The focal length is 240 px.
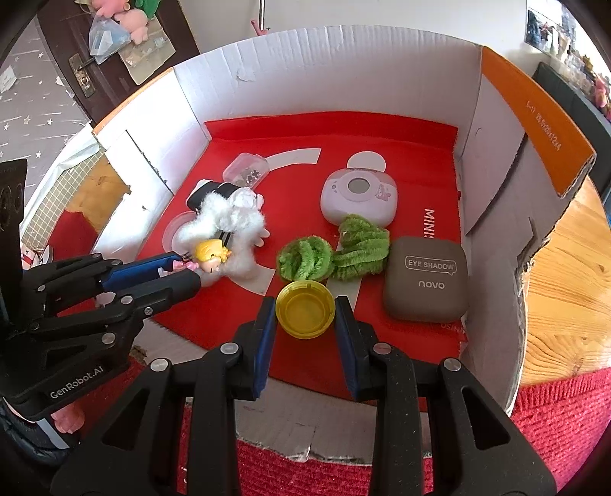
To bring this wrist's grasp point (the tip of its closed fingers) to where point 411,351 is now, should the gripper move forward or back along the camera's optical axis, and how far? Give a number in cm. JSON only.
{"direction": "back", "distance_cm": 2.4}

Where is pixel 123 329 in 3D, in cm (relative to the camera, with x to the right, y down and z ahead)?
(-8.2, 3.9, 7.9)

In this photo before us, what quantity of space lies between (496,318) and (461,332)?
25 mm

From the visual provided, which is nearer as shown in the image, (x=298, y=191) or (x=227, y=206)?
(x=227, y=206)

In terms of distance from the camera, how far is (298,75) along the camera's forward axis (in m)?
0.160

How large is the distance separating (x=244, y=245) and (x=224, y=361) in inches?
3.51

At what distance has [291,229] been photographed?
16.5 centimetres

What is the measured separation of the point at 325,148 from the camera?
0.650 ft

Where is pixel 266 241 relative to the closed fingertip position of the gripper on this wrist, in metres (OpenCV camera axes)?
(-0.027, -0.038, 0.035)

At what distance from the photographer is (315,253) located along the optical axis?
4.83 inches

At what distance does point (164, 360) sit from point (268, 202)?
14.0cm

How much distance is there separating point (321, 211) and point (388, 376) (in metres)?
0.112

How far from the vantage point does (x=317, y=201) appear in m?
0.172

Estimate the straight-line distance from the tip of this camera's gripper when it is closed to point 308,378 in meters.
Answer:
0.040

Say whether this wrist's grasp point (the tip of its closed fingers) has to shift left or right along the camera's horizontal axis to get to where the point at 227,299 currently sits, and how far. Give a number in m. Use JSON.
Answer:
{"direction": "left", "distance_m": 0.050}

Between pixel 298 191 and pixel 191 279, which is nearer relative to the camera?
pixel 191 279

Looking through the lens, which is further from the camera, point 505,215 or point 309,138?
point 309,138

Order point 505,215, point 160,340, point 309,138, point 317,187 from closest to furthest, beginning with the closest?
point 505,215, point 160,340, point 317,187, point 309,138

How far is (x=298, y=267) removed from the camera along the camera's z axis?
12.6 cm

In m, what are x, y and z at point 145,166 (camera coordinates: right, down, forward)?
(-0.148, -0.073, 0.177)

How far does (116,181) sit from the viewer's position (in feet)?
0.954

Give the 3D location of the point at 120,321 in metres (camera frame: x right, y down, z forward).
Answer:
(-0.086, 0.036, 0.082)

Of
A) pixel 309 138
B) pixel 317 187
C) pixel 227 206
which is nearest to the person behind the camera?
pixel 227 206

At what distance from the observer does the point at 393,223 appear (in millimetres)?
150

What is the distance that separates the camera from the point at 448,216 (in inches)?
5.63

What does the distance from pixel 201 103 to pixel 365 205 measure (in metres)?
0.203

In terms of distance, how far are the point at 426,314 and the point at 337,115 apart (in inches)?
6.69
